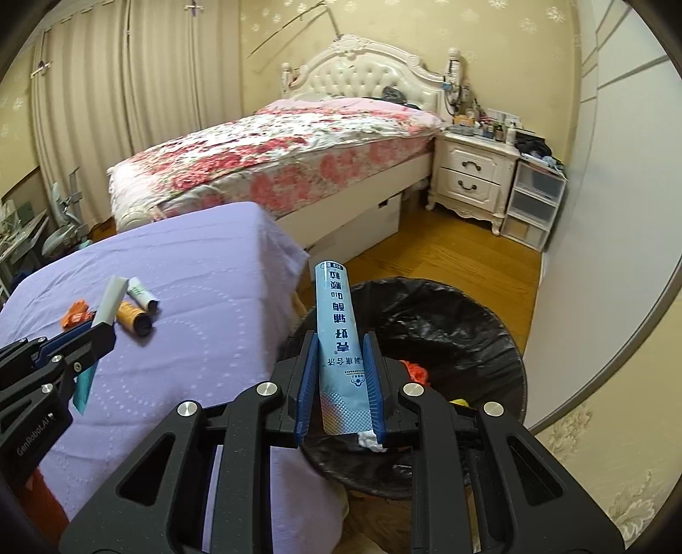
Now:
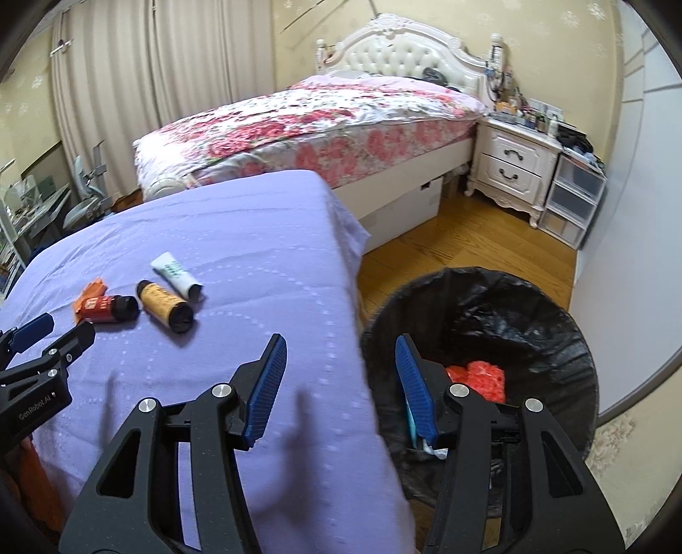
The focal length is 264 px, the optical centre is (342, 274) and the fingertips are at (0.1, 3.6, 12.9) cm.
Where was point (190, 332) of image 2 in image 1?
[149, 336]
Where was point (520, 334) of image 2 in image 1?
[445, 335]
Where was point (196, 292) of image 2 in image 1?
[154, 306]
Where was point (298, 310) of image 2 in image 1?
[222, 316]
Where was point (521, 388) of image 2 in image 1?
[451, 385]
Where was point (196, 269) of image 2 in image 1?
[155, 290]
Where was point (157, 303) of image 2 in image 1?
[125, 314]
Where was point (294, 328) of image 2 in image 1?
[218, 329]
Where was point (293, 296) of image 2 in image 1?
[220, 306]
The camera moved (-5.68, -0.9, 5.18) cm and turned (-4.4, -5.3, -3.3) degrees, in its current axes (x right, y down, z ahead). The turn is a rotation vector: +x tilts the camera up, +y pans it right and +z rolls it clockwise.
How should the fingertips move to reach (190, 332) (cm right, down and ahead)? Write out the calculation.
Match in image 1: (149, 336)
Lens distortion: too large to triangulate
Estimated depth ~ 16.0 cm
Right of the camera ~ -10.7 cm
Down from the camera ~ 4.1 cm
From the fingertips = (right, down, depth) - fingertips = (-10.7, 4.1, 16.0) - (0.1, 3.6, 12.9) = (-10.8, 0.5, 3.1) cm
If I closed now, would that point be between the fingertips? no
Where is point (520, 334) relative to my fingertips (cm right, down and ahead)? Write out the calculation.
Match in image 1: (445, 335)
Lens distortion: too large to triangulate
Estimated depth ~ 26.5 cm
Right of the camera ~ 22.0 cm
Down from the camera ~ 7.4 cm
From the fingertips = (right, down, depth) - fingertips = (22.0, 7.4, 26.5) - (0.1, 3.6, 12.9) = (21.9, 3.8, 13.6) cm
If I closed now, would that point be between the fingertips? no
